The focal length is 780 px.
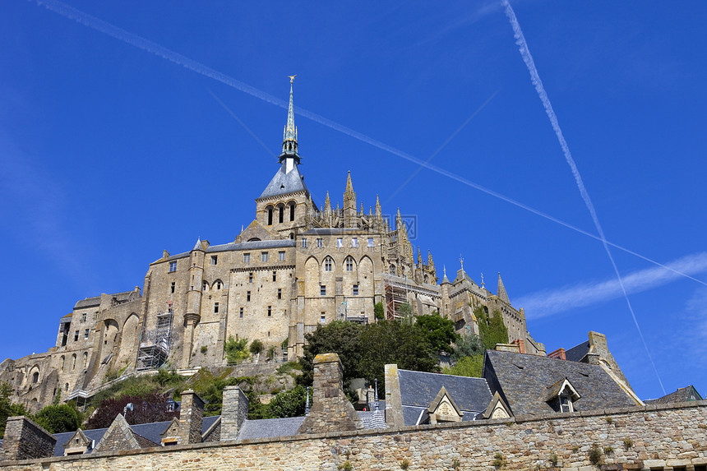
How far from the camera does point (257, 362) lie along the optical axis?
74.9 meters

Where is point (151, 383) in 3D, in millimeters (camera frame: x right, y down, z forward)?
(-18440, 13520, 71312)

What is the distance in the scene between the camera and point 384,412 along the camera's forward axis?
79.0 feet

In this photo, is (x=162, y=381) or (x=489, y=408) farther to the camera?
(x=162, y=381)

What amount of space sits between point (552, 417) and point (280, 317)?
6371 centimetres

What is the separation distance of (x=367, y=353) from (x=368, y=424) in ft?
99.5

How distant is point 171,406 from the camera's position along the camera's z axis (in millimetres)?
43531

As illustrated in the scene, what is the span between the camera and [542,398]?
76.8 ft

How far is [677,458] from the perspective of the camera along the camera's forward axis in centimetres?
1567

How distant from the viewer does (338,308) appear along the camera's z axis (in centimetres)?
7731

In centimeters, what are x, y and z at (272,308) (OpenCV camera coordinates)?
(-825, 745, 7950)

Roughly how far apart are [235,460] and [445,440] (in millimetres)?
4594

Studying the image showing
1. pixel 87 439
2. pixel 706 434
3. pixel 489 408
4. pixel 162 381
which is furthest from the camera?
pixel 162 381

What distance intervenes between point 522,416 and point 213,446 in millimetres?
6739

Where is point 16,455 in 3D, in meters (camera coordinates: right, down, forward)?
(-8.21, 5.37, 19.03)

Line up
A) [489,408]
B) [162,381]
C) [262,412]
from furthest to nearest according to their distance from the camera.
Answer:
[162,381] > [262,412] > [489,408]

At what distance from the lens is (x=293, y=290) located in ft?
262

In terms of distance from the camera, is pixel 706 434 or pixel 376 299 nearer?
pixel 706 434

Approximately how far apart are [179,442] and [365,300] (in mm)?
56061

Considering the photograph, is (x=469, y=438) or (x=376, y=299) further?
(x=376, y=299)

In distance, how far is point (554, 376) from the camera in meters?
24.8

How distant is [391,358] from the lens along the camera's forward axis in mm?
51750

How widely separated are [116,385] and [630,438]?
66156 mm
